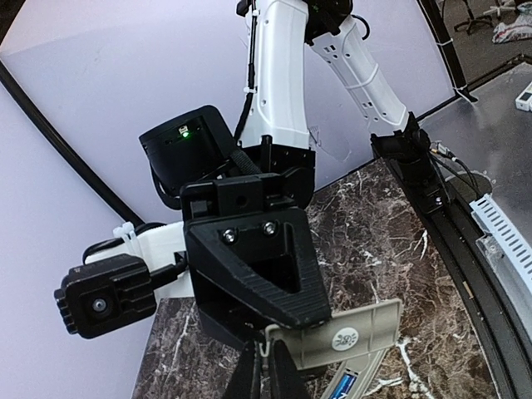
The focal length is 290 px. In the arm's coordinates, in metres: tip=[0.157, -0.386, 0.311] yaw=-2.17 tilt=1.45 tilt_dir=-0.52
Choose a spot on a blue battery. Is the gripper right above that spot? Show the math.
Blue battery: at (344, 386)
Where the gripper would land: below the picture
Gap right in the picture: about -0.072 m
Gap up in the picture: about 0.078 m
Picture right, in the arm's axes = (cos(yaw), sin(yaw)) = (cos(-2.17), sin(-2.17)) = (-0.564, -0.826)
Picture up, in the arm's axes = (-sin(yaw), cos(yaw)) = (0.826, -0.564)
Move = gap right * picture right + gap up * picture up = -0.072 * (-0.564, -0.826) + 0.078 * (0.826, -0.564) = (0.105, 0.015) m
Goal = tip + move = (0.157, -0.386) + (0.105, 0.015) = (0.262, -0.371) m
Length of the move = sqrt(0.105^2 + 0.015^2) = 0.106 m
Lined up (within 0.02 m)? 0.106 >= 0.02, so no
